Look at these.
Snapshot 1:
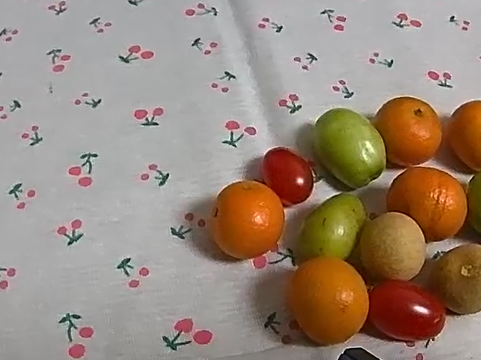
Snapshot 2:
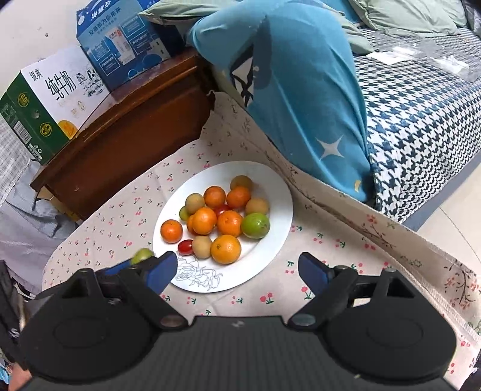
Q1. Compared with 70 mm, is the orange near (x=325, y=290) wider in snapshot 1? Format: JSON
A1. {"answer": false}

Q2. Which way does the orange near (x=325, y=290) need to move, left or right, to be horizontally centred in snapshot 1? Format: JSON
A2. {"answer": "left"}

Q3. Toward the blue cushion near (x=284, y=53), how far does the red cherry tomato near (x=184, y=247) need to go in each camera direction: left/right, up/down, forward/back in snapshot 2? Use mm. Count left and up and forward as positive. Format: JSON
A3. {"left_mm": -100, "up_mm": 160, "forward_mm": -149}

